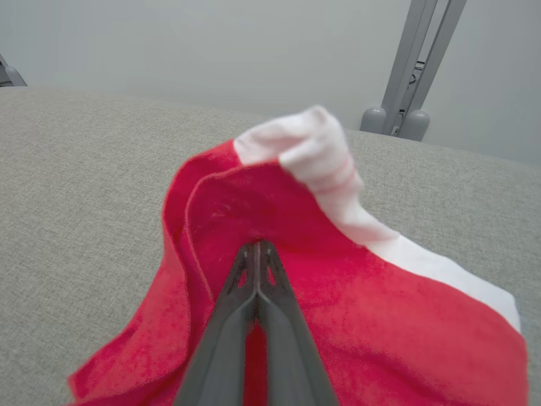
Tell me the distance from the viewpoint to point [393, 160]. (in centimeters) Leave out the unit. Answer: 23.7
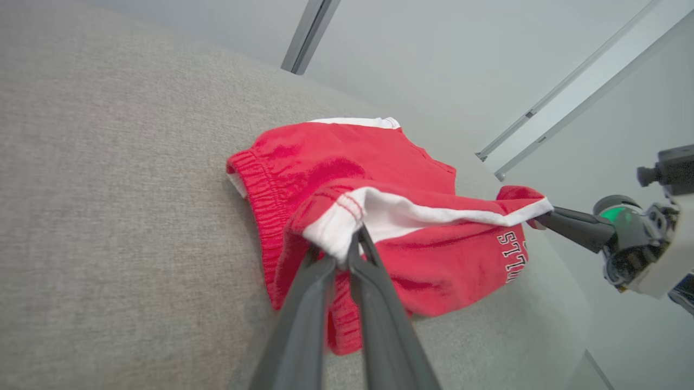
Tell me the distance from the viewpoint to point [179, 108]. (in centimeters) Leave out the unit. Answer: 19.5
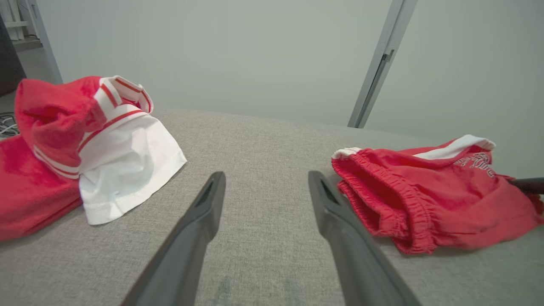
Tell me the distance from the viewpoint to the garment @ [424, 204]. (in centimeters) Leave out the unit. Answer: 17.7
